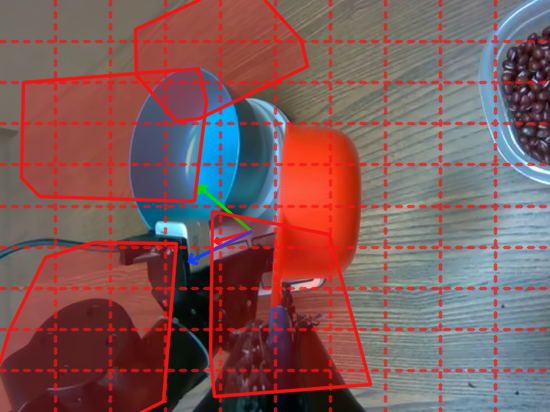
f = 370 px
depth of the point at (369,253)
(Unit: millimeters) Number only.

344

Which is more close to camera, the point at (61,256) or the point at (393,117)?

point at (393,117)

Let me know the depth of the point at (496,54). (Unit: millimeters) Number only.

223

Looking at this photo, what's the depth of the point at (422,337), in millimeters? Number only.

310

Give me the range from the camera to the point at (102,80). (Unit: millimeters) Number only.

671

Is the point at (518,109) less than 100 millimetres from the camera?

No.

